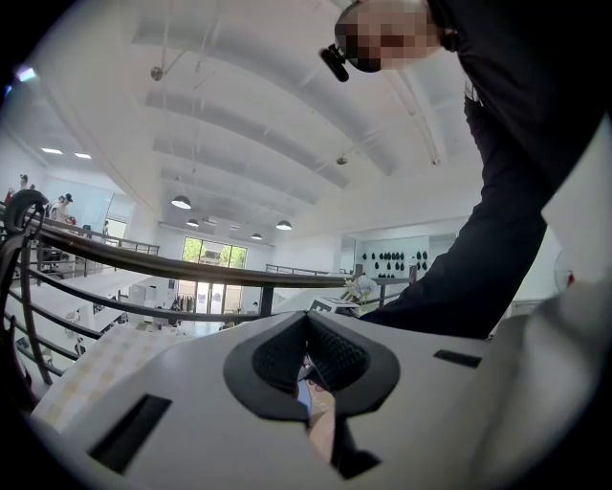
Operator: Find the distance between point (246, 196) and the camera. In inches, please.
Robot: The camera is 188.2 in from point (246, 196).
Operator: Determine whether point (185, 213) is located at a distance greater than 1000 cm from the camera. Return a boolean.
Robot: False
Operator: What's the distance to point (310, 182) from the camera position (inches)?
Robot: Depth: 166.4 in.
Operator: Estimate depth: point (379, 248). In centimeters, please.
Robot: 487.2 cm.
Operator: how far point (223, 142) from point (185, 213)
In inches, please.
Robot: Roughly 145.0 in.
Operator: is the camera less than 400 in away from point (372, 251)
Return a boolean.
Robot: True
